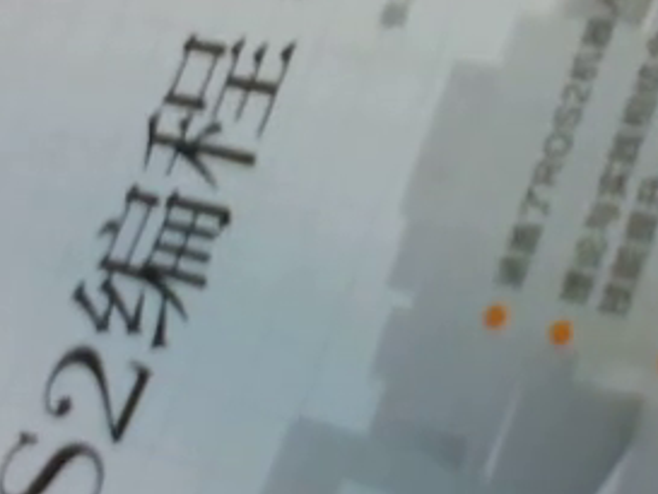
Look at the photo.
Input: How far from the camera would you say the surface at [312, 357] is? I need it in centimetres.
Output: 16.6 cm
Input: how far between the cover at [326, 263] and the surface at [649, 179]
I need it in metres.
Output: 0.039 m
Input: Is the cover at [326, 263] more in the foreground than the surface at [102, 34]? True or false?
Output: true
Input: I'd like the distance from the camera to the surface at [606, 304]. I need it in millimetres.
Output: 150 mm
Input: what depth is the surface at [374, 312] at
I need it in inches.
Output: 6.5 in
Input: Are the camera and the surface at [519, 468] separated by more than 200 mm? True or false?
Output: false
